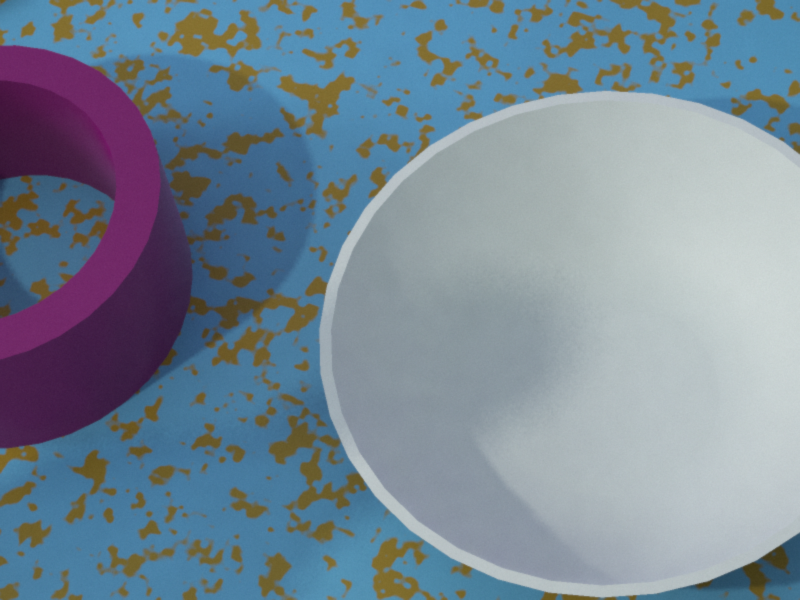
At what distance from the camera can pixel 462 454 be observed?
59.3 centimetres

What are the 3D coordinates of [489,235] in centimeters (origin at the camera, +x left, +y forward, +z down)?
(-2.4, 61.5, -1.7)

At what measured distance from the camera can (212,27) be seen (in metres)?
0.678

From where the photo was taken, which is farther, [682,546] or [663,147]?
[663,147]

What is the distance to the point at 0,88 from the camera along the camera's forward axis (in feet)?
2.031

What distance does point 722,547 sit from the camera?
557 mm

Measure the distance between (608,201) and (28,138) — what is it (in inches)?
6.47

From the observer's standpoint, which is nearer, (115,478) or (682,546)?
(682,546)

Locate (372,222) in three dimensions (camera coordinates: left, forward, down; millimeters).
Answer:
(7, 592, -20)

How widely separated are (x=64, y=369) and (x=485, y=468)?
4.43 inches

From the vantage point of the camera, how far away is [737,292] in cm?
60.6

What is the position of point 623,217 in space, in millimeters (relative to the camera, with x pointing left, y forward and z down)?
(-61, 617, -22)

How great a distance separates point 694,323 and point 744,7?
4.28 inches

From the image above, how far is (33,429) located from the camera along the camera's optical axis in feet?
1.991

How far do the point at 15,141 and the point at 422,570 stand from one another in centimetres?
17.2

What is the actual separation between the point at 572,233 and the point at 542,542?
9.2 centimetres

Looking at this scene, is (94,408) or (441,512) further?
(94,408)

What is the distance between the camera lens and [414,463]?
580 mm

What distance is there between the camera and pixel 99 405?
61.0 cm

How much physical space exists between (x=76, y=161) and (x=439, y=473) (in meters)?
0.145

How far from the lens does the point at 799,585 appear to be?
57.3 cm
